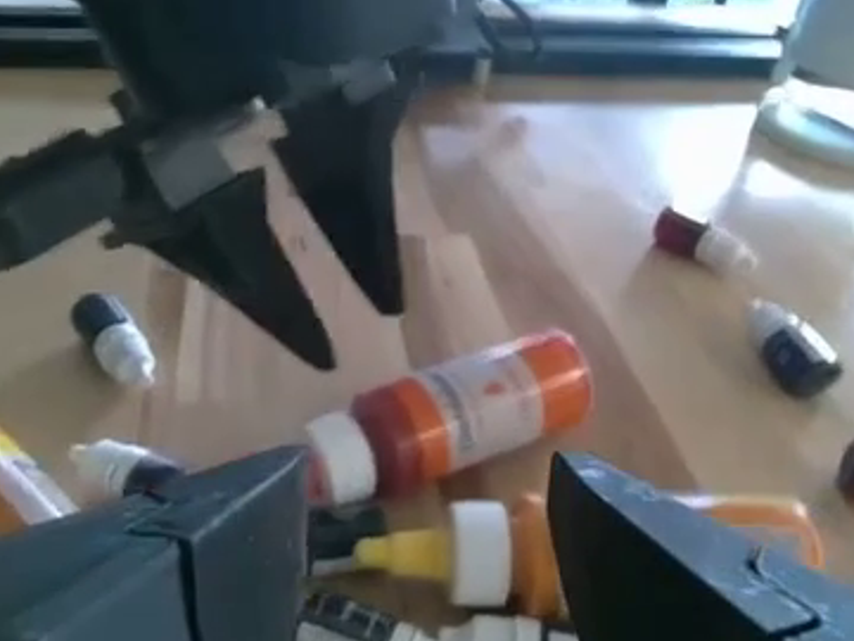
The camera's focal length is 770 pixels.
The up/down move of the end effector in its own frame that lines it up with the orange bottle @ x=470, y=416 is 48 mm down.
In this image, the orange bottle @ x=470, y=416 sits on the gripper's right.
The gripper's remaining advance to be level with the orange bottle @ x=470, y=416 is 120 mm.
